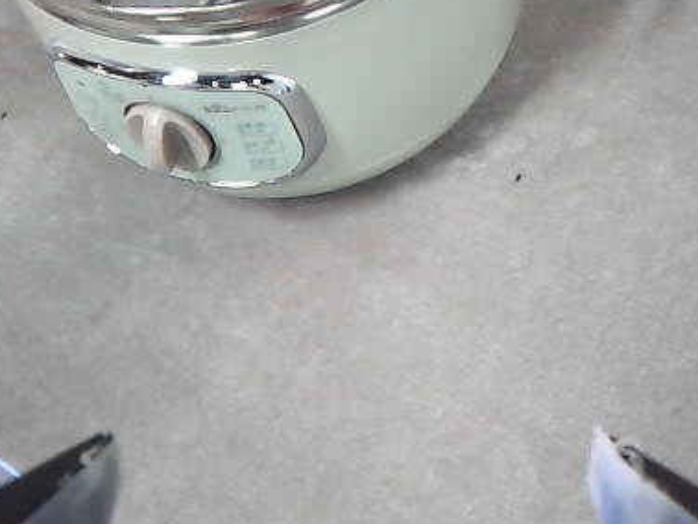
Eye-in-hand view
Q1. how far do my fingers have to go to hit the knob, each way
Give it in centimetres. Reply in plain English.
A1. It's 8.3 centimeters to the left, 0.5 centimeters up and 23.9 centimeters forward.

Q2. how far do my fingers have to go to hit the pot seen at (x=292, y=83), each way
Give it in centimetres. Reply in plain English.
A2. It's 3.1 centimeters to the left, 3.1 centimeters up and 22.7 centimeters forward.

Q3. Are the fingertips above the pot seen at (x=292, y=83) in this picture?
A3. No.

